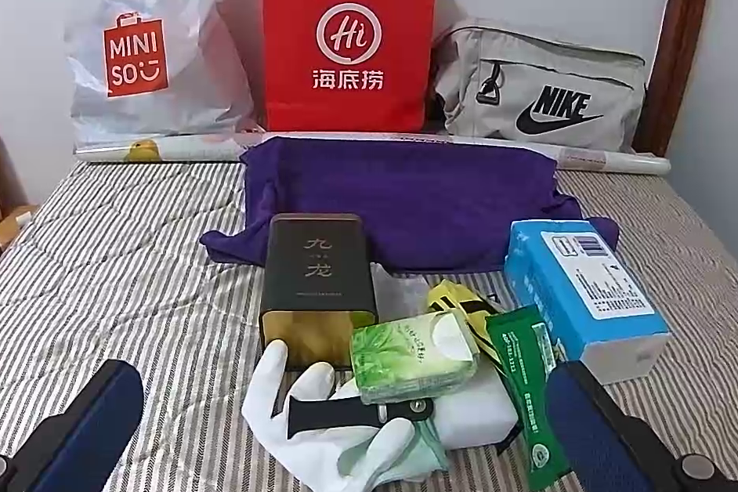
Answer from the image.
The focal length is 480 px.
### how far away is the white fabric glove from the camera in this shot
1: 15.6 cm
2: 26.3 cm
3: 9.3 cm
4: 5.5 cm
2: 26.3 cm

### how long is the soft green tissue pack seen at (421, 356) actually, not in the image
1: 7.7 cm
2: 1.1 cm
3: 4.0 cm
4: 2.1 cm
1: 7.7 cm

